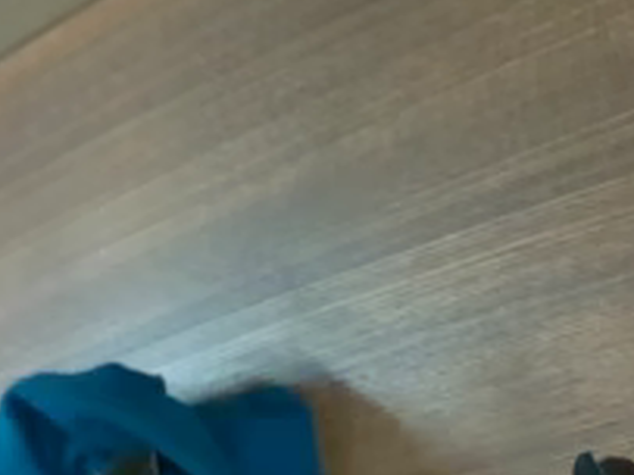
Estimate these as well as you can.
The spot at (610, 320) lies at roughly 401 mm from the camera.
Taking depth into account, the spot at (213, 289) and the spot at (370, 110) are 122 mm apart.
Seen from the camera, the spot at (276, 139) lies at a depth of 525 mm.
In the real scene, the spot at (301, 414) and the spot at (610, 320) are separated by 144 mm, point to point.
